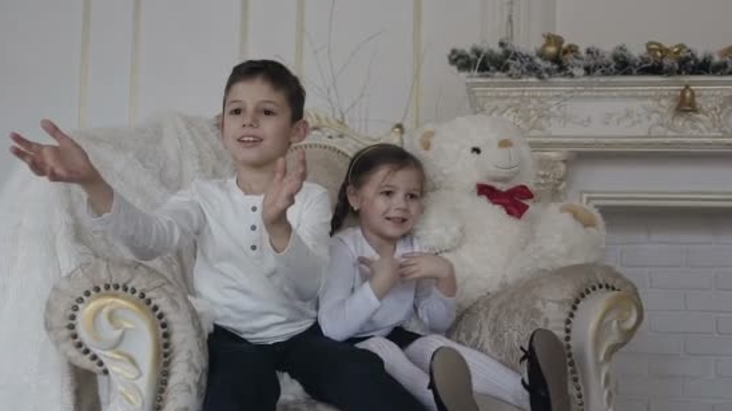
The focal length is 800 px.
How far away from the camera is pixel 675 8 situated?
2.75 m

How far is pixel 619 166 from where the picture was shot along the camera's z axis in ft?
8.47

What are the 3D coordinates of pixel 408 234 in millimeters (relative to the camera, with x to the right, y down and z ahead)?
(95, 65, 1808)

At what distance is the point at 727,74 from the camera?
2413 mm

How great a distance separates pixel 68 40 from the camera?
3124 mm

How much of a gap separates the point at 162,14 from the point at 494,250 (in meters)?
1.89

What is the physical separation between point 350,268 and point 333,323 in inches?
6.5

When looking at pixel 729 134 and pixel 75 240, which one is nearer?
pixel 75 240

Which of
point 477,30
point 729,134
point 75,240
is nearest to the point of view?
point 75,240

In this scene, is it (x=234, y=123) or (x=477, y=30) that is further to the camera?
(x=477, y=30)

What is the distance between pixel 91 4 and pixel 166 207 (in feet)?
6.31

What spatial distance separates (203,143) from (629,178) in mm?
1385

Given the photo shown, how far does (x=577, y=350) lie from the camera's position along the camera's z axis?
1.45 m

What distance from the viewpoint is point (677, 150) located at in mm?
2468

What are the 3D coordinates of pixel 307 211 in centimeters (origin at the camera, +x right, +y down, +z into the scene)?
(-11, 1, 151)

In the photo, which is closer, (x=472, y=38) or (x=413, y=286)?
(x=413, y=286)

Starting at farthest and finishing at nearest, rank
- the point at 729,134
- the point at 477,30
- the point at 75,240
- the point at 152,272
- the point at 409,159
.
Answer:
the point at 477,30 → the point at 729,134 → the point at 409,159 → the point at 75,240 → the point at 152,272

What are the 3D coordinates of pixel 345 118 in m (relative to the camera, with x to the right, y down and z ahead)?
(-0.08, -0.32, 2.94)

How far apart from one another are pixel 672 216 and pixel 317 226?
1774mm

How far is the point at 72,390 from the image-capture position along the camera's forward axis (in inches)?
57.2

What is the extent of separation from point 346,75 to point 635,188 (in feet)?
3.60

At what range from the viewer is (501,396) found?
146 centimetres

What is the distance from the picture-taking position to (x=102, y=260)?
4.09 ft
